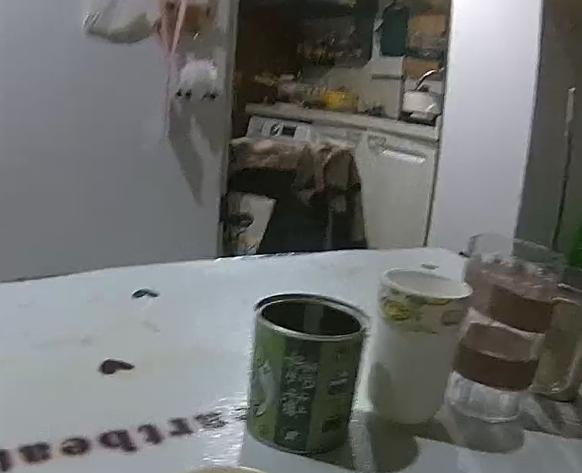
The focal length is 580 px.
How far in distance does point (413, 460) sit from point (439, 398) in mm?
59

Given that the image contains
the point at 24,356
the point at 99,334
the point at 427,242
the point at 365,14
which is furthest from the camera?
the point at 365,14

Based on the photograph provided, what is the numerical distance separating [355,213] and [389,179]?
807 millimetres

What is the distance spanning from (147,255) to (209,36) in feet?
1.72

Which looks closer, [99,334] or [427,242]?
[99,334]

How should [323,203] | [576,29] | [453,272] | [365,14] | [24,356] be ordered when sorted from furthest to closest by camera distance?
[365,14]
[576,29]
[323,203]
[453,272]
[24,356]

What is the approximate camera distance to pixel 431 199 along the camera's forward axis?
2224 millimetres

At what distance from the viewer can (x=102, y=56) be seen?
3.776ft

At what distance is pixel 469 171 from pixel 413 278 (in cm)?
176.2

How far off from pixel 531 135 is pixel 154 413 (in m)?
1.75

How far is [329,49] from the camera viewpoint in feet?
11.28

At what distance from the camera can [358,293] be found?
66.1 cm

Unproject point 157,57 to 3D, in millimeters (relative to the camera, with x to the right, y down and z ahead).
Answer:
(-279, -400, 1211)

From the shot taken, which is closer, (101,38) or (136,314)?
(136,314)

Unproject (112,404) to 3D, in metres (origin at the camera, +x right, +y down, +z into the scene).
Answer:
(-0.124, 0.115, 0.378)

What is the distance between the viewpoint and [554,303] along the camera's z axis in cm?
40.6

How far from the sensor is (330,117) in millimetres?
2789

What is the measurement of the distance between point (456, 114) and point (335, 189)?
30.16 inches

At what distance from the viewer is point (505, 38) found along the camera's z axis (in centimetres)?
185.4

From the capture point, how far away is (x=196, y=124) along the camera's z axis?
1297 millimetres

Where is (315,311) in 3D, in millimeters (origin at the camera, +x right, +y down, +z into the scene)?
(17, 51, 395)

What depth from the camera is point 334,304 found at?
15.54 inches

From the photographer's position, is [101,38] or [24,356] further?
[101,38]
